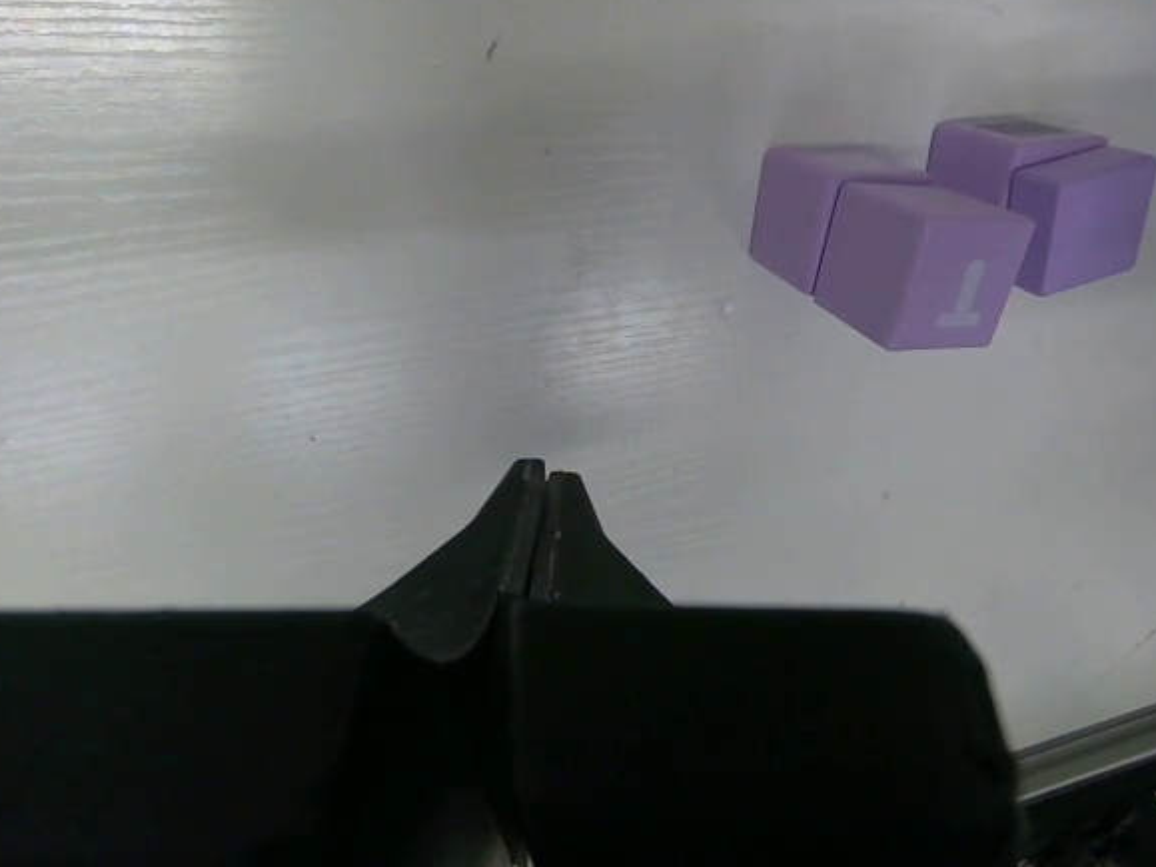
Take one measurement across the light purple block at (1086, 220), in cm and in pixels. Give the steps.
True span ≈ 3.1 cm
Edges: (1081, 154), (1091, 280)
Span in pixels = √((1091 - 1081)² + (280 - 154)²) = 126 px
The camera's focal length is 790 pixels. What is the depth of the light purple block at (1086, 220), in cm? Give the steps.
Distance = focal length × true span / span in pixels = 790 × 3.1 / 126 = 19.4 cm
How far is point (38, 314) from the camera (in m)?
0.168
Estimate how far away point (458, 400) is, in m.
0.210
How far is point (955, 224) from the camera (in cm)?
15.8
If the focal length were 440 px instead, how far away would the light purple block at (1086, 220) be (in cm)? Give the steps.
Distance = focal length × true span / span in pixels = 440 × 3.1 / 126 = 10.8 cm
